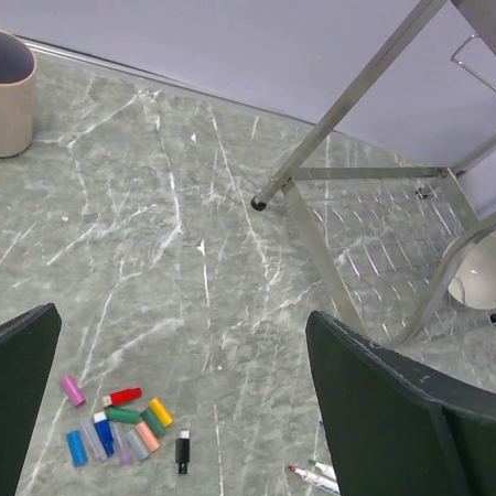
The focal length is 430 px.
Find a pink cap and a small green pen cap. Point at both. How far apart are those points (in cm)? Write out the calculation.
Pink cap: at (76, 397), depth ~ 42.5 cm
Small green pen cap: at (154, 424), depth ~ 43.9 cm
Difference in the image plane ~ 8.2 cm
Depth difference = 43.9 - 42.5 = 1.4 cm
Distance = sqrt(difference in the image plane**2 + depth difference**2) = sqrt(8.2**2 + 1.4**2) = 8.3 cm
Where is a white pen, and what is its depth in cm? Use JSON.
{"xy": [322, 482], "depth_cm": 47.8}
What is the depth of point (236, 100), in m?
0.771
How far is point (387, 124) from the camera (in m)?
0.820
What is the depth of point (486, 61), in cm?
70.9
